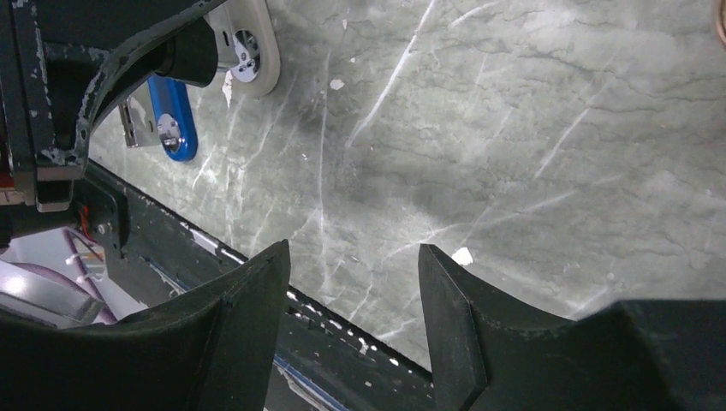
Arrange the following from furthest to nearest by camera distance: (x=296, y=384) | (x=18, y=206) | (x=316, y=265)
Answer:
(x=18, y=206) → (x=296, y=384) → (x=316, y=265)

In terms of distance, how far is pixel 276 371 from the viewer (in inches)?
10.66

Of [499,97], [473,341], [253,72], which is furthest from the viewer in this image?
[253,72]

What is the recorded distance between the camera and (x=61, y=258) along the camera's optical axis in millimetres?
468

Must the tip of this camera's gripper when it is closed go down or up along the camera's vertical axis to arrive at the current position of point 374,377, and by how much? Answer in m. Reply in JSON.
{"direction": "down", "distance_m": 0.087}

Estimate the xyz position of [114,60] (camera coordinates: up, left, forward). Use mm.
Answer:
(50, 89, 128)

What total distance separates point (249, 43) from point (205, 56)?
0.089ft

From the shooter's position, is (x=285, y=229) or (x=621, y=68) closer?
(x=621, y=68)

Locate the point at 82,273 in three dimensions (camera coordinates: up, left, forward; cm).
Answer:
(-8.4, 34.7, 44.4)

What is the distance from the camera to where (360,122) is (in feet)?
0.618

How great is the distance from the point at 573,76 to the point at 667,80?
28mm

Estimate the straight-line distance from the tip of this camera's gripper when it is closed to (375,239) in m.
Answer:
0.053

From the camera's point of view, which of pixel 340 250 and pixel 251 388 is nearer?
pixel 251 388

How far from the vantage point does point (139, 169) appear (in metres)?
0.325

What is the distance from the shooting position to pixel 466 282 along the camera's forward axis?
9.7 cm

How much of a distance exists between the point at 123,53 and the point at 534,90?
152mm

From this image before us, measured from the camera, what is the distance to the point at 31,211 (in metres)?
0.344

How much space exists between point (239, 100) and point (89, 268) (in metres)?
0.359

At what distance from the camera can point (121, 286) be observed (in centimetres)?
39.9

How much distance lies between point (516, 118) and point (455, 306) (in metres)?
0.094

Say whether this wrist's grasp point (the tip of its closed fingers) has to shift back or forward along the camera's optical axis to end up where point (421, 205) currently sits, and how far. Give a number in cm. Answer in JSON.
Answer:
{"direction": "forward", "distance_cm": 3.2}

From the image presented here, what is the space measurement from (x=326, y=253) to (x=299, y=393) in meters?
0.114

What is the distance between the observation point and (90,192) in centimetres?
36.9

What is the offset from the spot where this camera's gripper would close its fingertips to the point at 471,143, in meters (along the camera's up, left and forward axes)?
(0.045, -0.050, 0.011)

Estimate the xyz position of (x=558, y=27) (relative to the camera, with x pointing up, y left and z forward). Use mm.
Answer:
(64, -68, 133)

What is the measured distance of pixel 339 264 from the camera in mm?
220

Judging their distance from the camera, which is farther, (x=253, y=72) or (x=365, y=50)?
(x=253, y=72)
